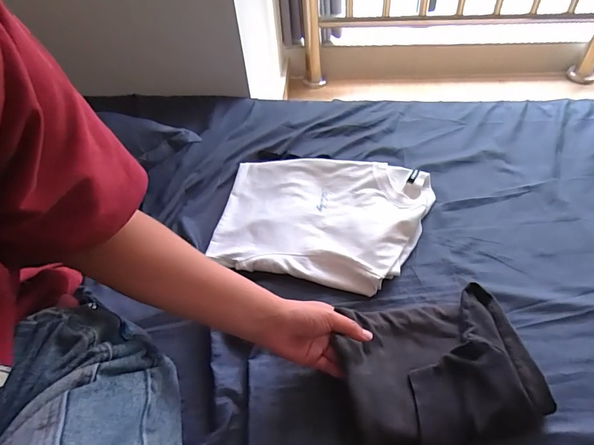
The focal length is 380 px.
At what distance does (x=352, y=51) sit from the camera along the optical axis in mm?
1647

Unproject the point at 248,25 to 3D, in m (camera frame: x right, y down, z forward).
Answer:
(-0.193, -0.798, 1.575)

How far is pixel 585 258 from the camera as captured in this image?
57.1cm

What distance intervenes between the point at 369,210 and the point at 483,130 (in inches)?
14.44

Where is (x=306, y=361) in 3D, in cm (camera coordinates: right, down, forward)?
(1.2, 16.9, 46.7)

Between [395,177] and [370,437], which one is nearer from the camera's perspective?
[370,437]

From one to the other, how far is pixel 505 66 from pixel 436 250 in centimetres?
138.4

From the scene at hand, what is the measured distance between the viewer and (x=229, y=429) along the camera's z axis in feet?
1.49

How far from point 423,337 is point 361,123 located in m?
0.52

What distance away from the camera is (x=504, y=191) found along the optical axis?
686mm

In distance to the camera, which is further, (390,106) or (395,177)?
(390,106)

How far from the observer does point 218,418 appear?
0.47 m

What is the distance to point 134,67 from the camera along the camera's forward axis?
117.9cm

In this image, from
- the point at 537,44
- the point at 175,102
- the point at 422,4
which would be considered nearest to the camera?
the point at 175,102

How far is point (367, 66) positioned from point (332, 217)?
4.060ft

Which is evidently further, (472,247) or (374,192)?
(374,192)

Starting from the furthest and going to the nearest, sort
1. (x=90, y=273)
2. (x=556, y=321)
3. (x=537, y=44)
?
(x=537, y=44), (x=556, y=321), (x=90, y=273)

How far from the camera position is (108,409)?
325 mm

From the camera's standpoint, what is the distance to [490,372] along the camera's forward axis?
423 millimetres

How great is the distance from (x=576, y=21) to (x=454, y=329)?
1.62 metres

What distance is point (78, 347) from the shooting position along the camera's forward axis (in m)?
0.36

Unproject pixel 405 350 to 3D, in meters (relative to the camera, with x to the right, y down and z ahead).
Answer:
(0.139, 0.162, 0.478)

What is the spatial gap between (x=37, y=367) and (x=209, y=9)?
3.000 feet
